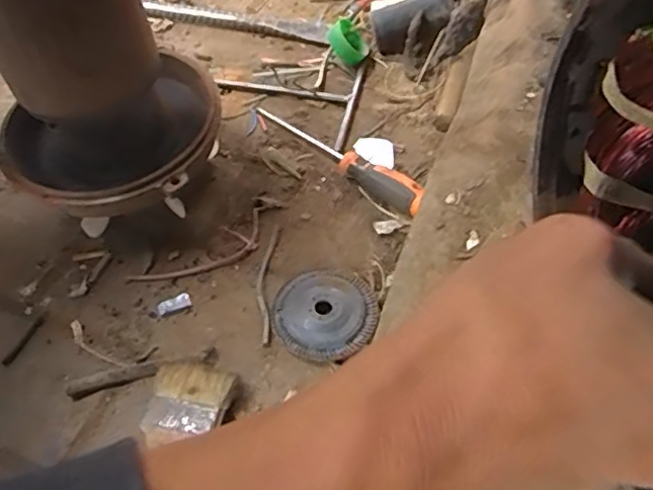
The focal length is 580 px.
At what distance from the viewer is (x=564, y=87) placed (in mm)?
272

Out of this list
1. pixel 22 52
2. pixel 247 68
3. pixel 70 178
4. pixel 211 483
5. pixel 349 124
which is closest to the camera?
pixel 211 483

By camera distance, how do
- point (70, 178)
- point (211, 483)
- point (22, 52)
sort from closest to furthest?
point (211, 483) < point (22, 52) < point (70, 178)

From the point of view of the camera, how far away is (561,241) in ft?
0.582

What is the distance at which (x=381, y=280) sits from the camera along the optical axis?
557mm

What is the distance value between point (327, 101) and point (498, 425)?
0.604 m

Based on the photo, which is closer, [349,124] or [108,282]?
[108,282]

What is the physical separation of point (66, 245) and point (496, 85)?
1.491 ft

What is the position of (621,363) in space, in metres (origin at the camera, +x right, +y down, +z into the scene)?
(0.078, 0.031, 0.157)

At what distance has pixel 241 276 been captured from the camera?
57.1 centimetres

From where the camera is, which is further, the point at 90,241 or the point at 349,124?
the point at 349,124

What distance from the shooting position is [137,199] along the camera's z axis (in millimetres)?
531

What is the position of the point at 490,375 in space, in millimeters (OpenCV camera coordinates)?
(42, 34, 152)

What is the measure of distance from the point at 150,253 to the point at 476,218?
1.116 feet

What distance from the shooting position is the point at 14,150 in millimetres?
566

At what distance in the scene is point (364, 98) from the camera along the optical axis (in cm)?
71.8

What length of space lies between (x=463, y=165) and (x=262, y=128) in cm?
31.7

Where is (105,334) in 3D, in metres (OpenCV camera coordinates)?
(-0.207, 0.084, 0.539)

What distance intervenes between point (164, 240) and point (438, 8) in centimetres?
43.2

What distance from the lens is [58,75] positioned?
1.476ft

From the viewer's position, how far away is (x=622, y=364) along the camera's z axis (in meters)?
0.157

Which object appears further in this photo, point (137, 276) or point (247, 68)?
point (247, 68)

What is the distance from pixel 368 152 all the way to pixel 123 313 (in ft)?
1.005
